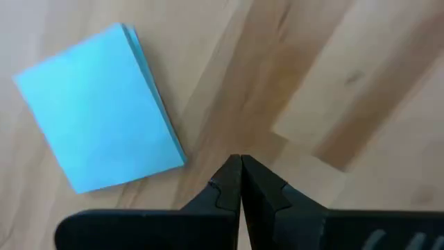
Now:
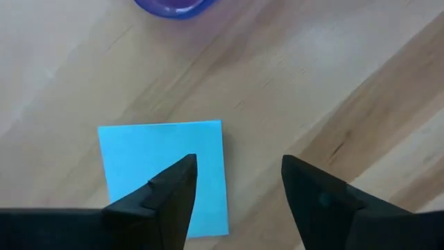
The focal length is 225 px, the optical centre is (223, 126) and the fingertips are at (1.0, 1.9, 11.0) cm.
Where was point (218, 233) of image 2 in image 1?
[171, 167]
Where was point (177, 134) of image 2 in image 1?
[84, 57]
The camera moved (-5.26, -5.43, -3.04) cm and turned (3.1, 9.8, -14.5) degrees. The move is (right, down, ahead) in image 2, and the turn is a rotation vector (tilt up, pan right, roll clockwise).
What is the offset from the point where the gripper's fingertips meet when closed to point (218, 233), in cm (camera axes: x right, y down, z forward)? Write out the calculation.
Match in image 1: (171, 167)
Lens distortion: small
Without the rotation = (171, 167) rotated by (-3.1, -9.8, 14.5) degrees = (117, 162)
Disparity in x = 117 - 218 = -101 px
Pixels from centre = 117 - 223 = -106 px
Depth = (focal length · move right - pixels from centre · move ahead) / disparity = (225 · (-5.26) - (-106) · (-3.04)) / (-101) = (-1183.5 - 322.24) / (-101) = -1505.74 / (-101) = 14.9 cm
Right of the camera = (x - centre x) · depth / focal length = (218 - 223) · 14.9 / 225 = -0.3 cm
Down from the camera = (y - centre y) · depth / focal length = (233 - 126) · 14.9 / 225 = 7.1 cm
Offset = (right, down, depth) - fingertips = (-0.3, 7.1, 14.9) - (1.0, 1.9, 11.0) = (-1.3, 5.2, 3.9) cm
Between the fingers? no
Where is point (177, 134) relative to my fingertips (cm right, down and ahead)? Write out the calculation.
Match in image 1: (84, 57)
Lens distortion: small
Without the rotation = (84, 57) rotated by (-3.1, -9.8, 14.5) degrees = (52, 21)
Disparity in x = 52 - 177 = -125 px
Pixels from centre = 52 - 223 = -171 px
Depth = (focal length · move right - pixels from centre · move ahead) / disparity = (225 · (-5.26) - (-171) · (-3.04)) / (-125) = (-1183.5 - 519.84) / (-125) = -1703.34 / (-125) = 13.6 cm
Right of the camera = (x - centre x) · depth / focal length = (177 - 223) · 13.6 / 225 = -2.8 cm
Down from the camera = (y - centre y) · depth / focal length = (134 - 126) · 13.6 / 225 = 0.5 cm
Offset = (right, down, depth) - fingertips = (-2.8, 0.5, 13.6) - (1.0, 1.9, 11.0) = (-3.8, -1.4, 2.6) cm
Between the fingers? no
